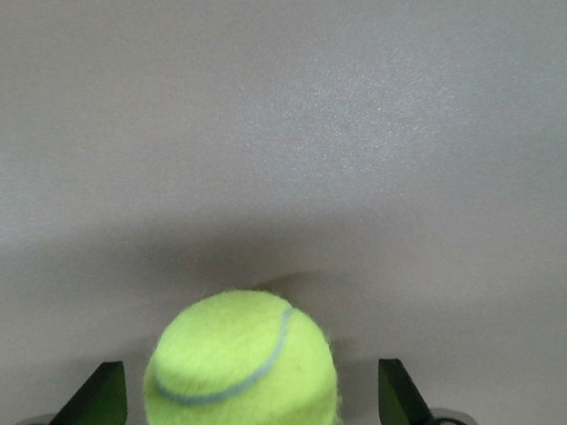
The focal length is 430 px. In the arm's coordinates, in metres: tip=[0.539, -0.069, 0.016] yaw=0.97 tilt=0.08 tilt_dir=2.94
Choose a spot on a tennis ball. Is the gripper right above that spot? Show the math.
Tennis ball: pixel (241, 387)
Spot straight below the gripper: (252, 368)
Offset right in the picture ≈ 0.000 m
Offset up in the picture ≈ 0.009 m, after correcting for the viewing angle (in raw pixels, the point is below the landing spot)
Picture right, in the arm's axes = (cos(yaw), sin(yaw)) = (cos(0.97), sin(0.97)) = (0.565, 0.825)
Picture up, in the arm's axes = (-sin(yaw), cos(yaw)) = (-0.825, 0.565)
Move = offset right · picture right + offset up · picture up = 0.000 · (0.565, 0.825) + 0.009 · (-0.825, 0.565) = (-0.007, 0.005) m
Goal = tip + move = (0.539, -0.069) + (-0.007, 0.005) = (0.532, -0.064) m
Distance to move = √((-0.007)² + 0.005²) = 0.009 m
Lined up (within 0.02 m)? 0.009 < 0.02, so yes
